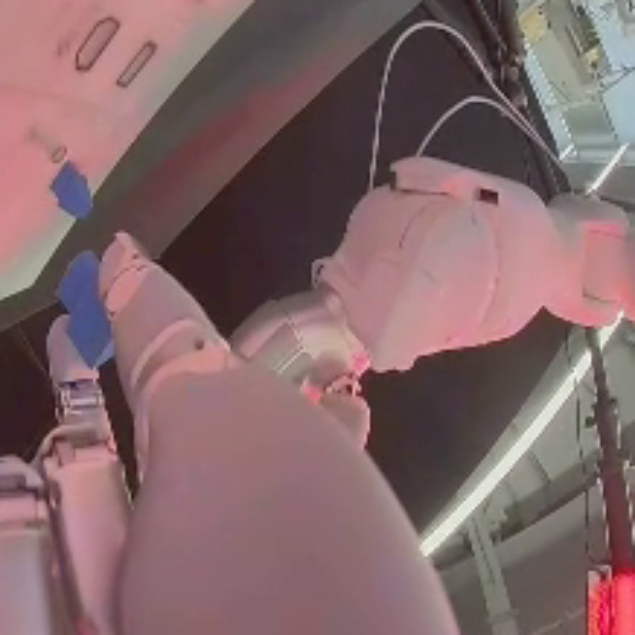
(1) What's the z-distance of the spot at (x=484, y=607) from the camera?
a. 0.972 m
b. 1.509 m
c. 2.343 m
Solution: c. 2.343 m
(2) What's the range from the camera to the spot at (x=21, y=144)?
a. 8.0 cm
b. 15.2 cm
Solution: b. 15.2 cm
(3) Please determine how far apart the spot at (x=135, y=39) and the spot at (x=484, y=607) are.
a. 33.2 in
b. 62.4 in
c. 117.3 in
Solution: c. 117.3 in
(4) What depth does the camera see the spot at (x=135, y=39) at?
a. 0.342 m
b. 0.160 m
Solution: b. 0.160 m
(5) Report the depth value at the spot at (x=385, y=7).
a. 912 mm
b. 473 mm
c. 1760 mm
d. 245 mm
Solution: b. 473 mm
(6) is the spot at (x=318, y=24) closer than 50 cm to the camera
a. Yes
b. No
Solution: a. Yes
